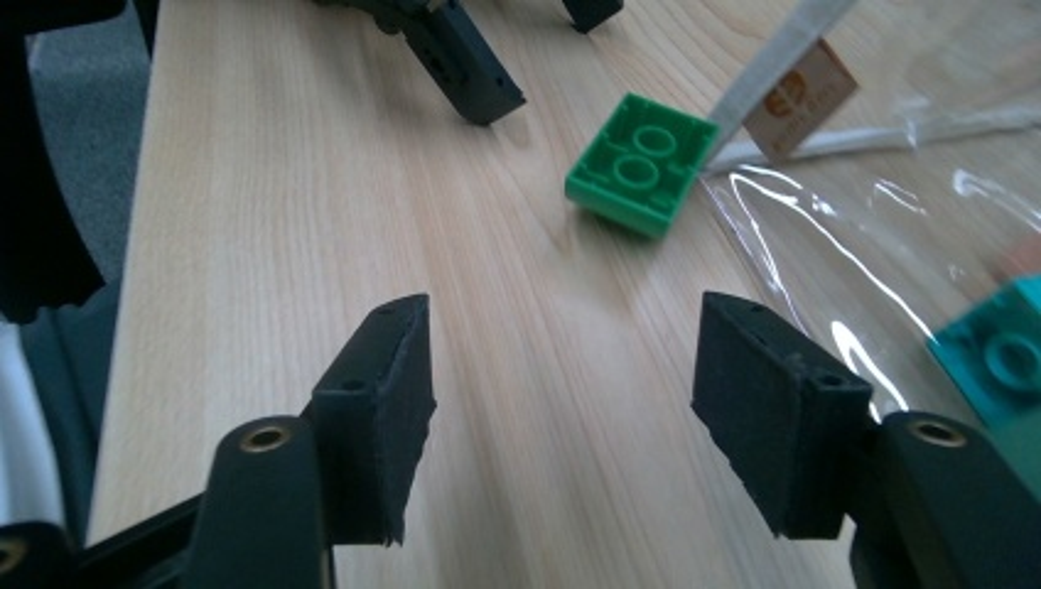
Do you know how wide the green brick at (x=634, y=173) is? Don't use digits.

Three centimetres

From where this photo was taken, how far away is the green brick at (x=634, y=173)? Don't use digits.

Sixteen centimetres

